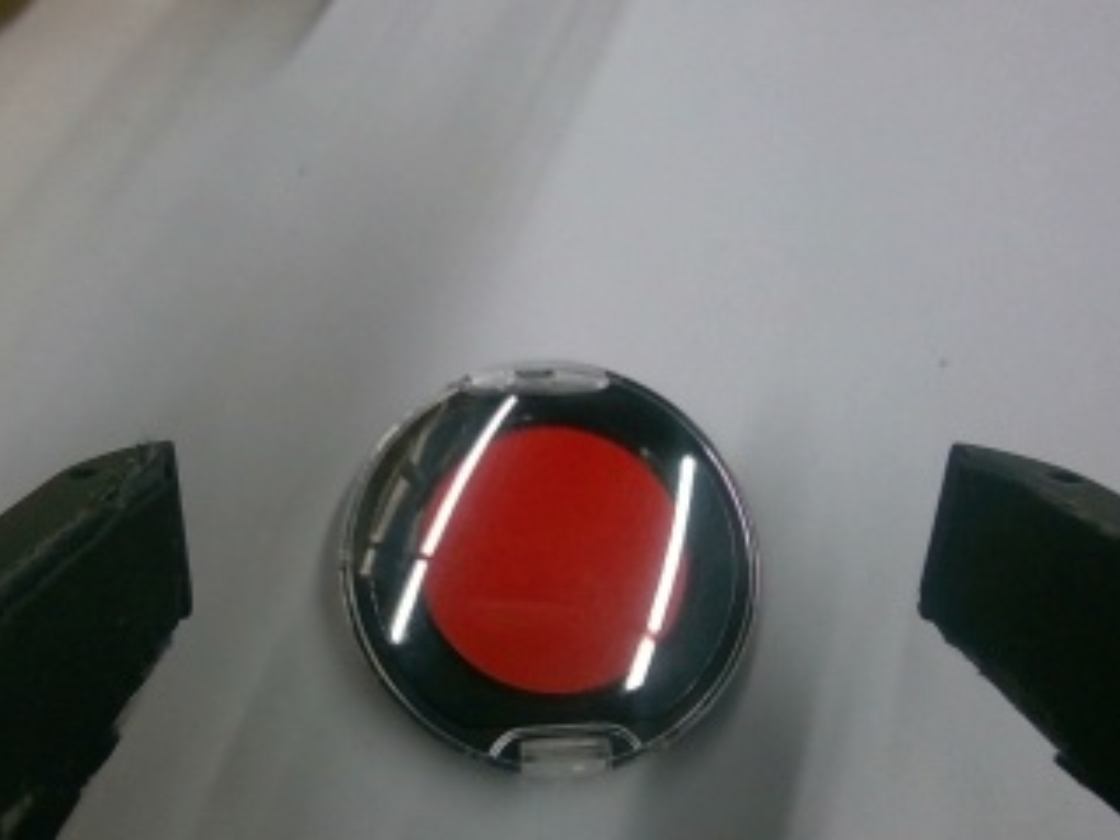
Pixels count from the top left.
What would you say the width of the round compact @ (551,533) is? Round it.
6 centimeters
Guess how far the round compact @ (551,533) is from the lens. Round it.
12 centimeters
